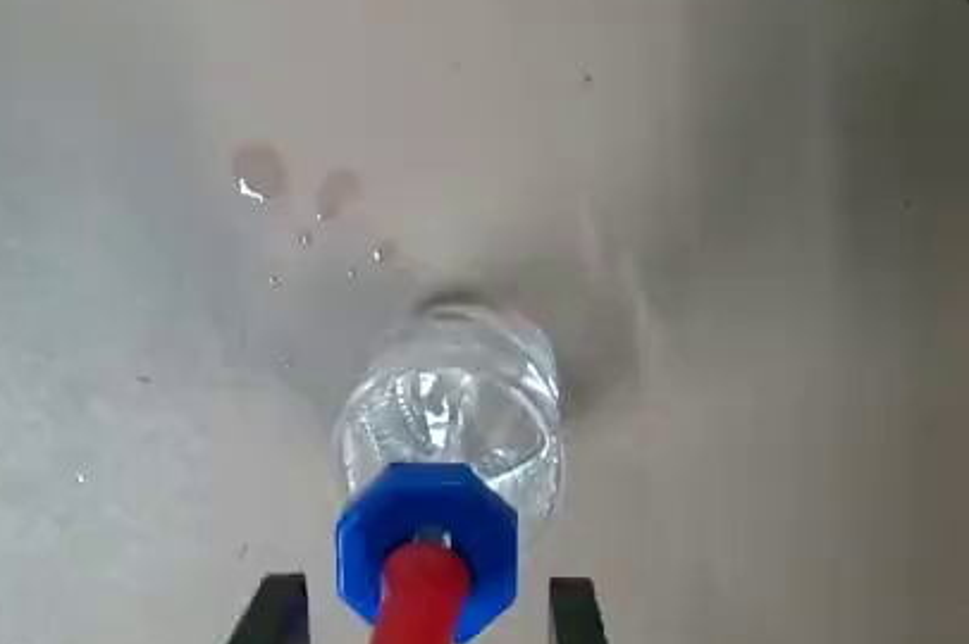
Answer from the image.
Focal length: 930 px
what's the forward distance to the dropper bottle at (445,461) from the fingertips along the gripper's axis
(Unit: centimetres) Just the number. 3.5
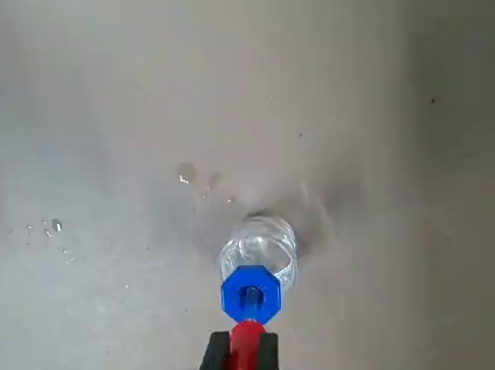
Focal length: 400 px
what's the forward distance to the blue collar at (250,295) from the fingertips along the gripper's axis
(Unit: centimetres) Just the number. 7.4
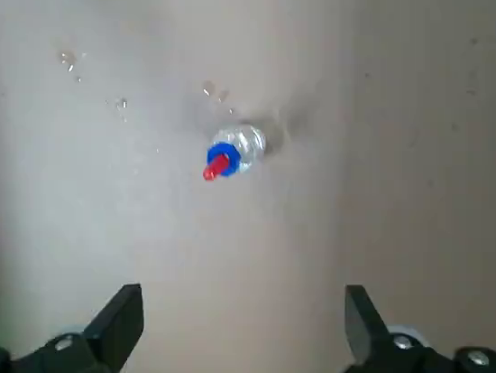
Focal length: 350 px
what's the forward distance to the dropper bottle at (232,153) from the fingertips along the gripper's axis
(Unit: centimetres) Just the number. 21.2
